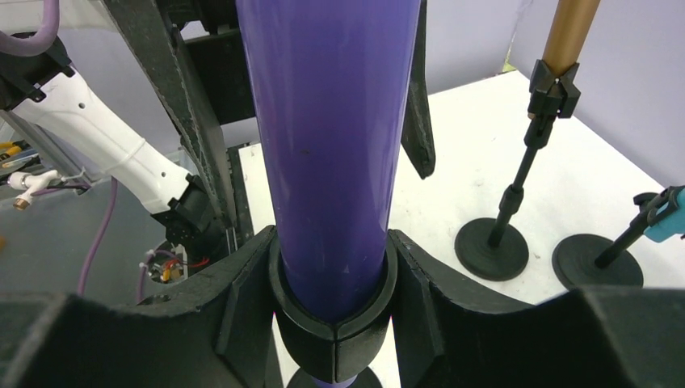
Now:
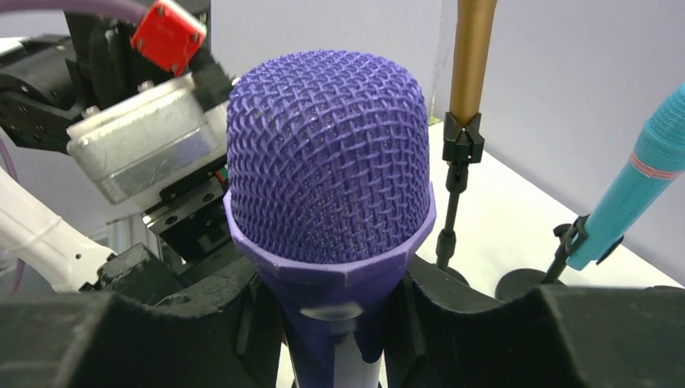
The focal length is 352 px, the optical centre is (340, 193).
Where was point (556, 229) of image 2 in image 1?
[637, 197]
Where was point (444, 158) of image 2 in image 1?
[529, 110]
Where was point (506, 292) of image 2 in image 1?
[566, 255]
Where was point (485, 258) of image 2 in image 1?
[548, 218]
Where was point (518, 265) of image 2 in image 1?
[582, 230]
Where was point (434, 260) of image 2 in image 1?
[495, 216]
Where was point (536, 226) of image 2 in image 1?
[611, 192]
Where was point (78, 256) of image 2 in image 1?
[163, 174]
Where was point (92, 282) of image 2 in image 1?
[177, 198]
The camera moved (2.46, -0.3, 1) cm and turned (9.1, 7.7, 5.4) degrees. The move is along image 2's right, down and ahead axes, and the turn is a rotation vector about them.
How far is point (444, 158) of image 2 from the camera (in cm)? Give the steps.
Match in image 1: (529, 110)
Lens distortion: small
Without the rotation = (529, 110) rotated by (-9.1, -7.7, -5.4) degrees = (463, 157)
Shift in x = 463 - 444 = 19 px
Pixels from centre = 463 - 340 = 123 px
Depth = (focal length * move right - pixels from centre * move ahead) / shift = (352 * 2.46 - 123 * 1) / 19 = (865.92 - 123) / 19 = 742.92 / 19 = 39.1 cm
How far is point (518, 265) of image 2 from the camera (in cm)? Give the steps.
Match in image 1: (582, 230)
Lens distortion: small
Without the rotation = (582, 230) rotated by (-9.1, -7.7, -5.4) degrees = (527, 263)
Shift in x = 527 - 518 = 9 px, too small to triangulate
Depth: about 59.0 cm
